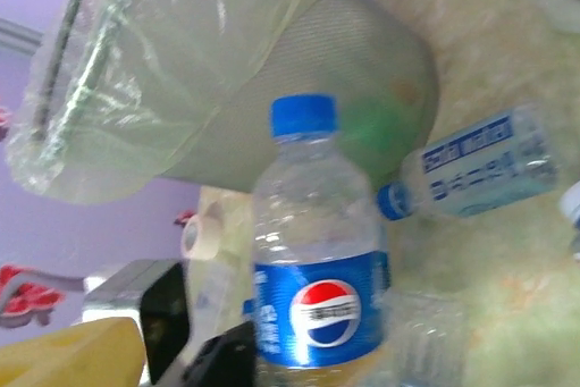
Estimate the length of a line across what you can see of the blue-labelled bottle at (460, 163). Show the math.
Actual size ≈ 6.2 cm
Opposite edges: (451, 135), (477, 213)
Apparent size = √((477 − 451)² + (213 − 135)²) = 82 px
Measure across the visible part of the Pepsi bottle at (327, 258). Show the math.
Actual size ≈ 5.3 cm
Opposite edges: (253, 261), (377, 257)
Apparent size = √((377 − 253)² + (261 − 257)²) = 124 px
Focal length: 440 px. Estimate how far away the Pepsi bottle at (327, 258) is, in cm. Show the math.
Depth = focal length × actual size / apparent size = 440 × 5.3 / 124 = 18.8 cm
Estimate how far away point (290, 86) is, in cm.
31.3
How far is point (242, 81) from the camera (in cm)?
28.2
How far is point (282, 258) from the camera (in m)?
0.180
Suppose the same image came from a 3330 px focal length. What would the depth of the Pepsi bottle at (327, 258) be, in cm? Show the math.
Depth = focal length × actual size / apparent size = 3330 × 5.3 / 124 = 142.3 cm
